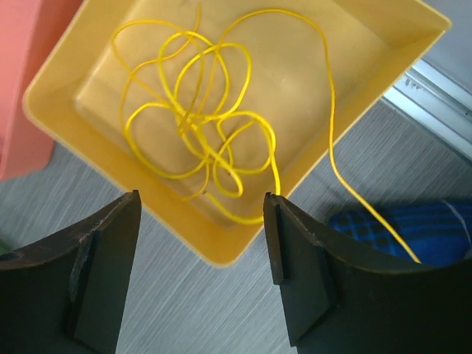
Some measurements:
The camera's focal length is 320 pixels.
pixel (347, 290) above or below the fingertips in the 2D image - Below.
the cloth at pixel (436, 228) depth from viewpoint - 213 millimeters.
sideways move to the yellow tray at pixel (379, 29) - Right 119 millimeters.
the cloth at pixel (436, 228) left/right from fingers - Right 154 millimeters.
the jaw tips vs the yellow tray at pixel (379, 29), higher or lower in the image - Lower.
